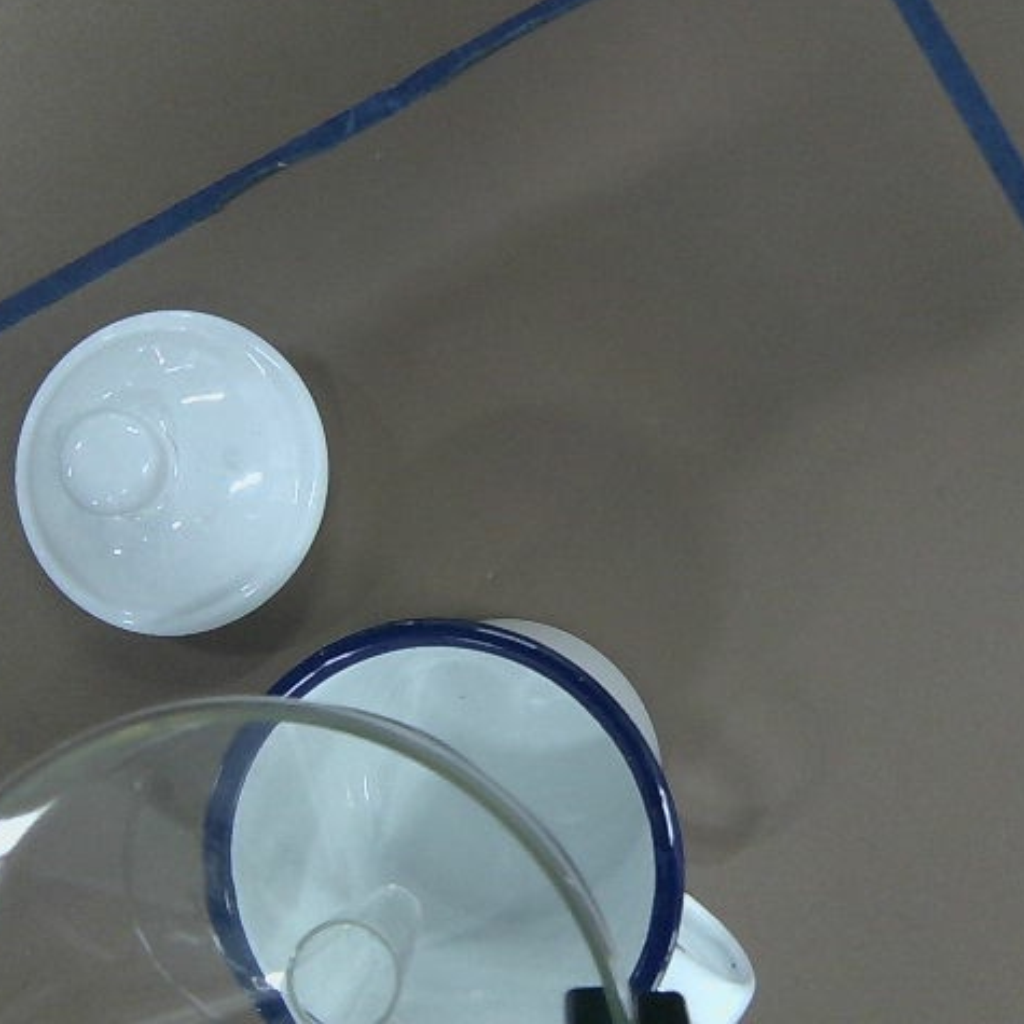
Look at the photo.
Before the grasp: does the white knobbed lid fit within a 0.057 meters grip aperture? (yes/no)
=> No
